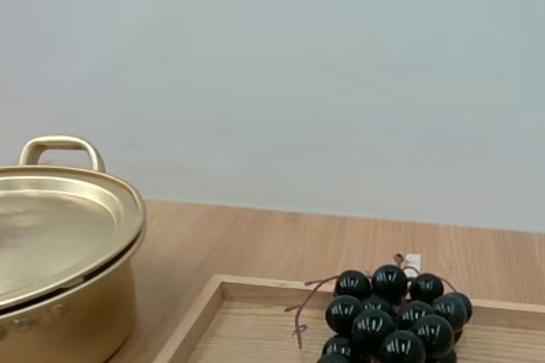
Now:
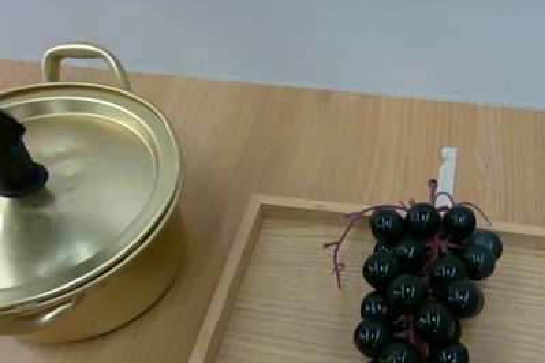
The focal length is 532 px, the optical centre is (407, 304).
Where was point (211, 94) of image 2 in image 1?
[183, 213]
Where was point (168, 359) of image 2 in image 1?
out of view
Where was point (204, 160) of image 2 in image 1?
[168, 259]
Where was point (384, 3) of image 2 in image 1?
[353, 130]
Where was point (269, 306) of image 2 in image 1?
out of view
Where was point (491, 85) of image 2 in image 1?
[450, 205]
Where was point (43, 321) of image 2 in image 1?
out of view
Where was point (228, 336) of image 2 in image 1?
out of view
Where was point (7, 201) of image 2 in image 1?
out of view
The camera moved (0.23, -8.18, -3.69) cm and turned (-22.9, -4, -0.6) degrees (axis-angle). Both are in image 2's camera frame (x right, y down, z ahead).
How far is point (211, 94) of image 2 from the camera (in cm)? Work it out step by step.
In image 1: (183, 213)
Lens distortion: small
Corrected for the turn = (183, 213) rotated by (22.9, 4, 0.6) degrees = (195, -32)
Disparity in y = -32 - 94 = -126 px
Pixels from centre = -32 - 304 = -336 px
Depth = (focal length * move down - pixels from centre * move ahead) / disparity = (532 * (-8.18) - (-336) * (-3.69)) / (-126) = (-4351.76 - 1239.84) / (-126) = -5591.6 / (-126) = 44.4 cm
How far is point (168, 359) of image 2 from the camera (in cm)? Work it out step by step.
In image 1: out of view, so can't triangulate
Estimated depth ~ 31.8 cm
